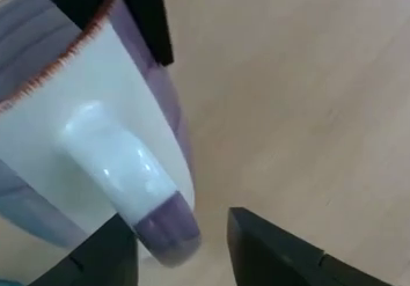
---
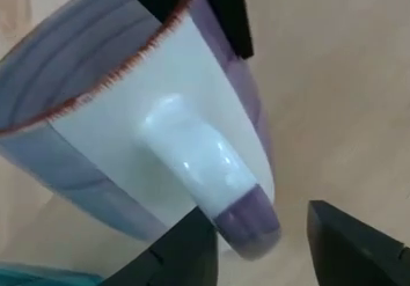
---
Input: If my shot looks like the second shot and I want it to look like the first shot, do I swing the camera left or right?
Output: right
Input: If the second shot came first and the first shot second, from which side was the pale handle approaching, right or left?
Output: right
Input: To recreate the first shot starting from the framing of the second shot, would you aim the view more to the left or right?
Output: right
